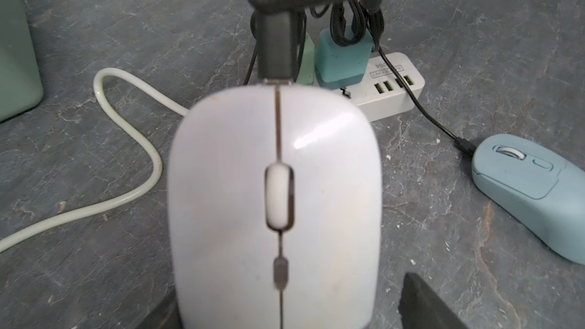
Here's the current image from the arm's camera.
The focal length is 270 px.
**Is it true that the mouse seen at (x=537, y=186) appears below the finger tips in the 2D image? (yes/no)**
No.

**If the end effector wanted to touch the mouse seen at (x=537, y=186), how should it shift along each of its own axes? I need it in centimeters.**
17.6 to the right, 2.7 down, 9.9 forward

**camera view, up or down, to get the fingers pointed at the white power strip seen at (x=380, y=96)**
up

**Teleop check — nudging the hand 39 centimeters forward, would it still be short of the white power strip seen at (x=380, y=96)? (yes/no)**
No.

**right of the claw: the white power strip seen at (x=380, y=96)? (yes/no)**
Yes.

